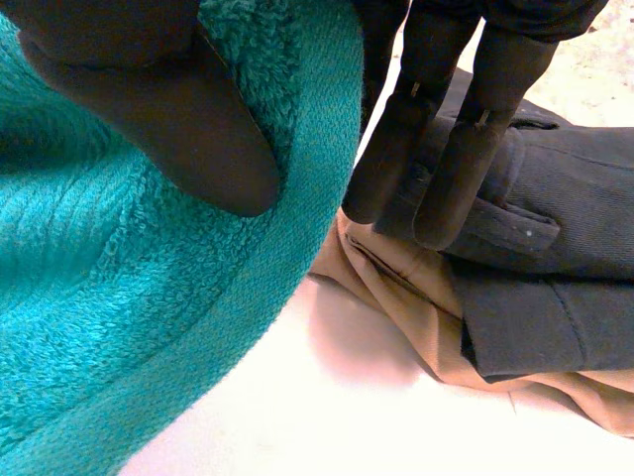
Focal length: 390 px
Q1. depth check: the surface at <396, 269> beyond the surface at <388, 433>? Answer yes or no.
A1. yes

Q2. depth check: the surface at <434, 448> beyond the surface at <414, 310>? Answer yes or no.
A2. no

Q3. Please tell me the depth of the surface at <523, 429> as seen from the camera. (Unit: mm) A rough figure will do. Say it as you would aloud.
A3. one hundred sixty-four millimetres

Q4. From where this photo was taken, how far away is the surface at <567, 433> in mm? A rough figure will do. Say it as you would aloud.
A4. one hundred sixty-nine millimetres

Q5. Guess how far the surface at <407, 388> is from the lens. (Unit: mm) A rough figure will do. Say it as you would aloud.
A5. one hundred sixty-four millimetres

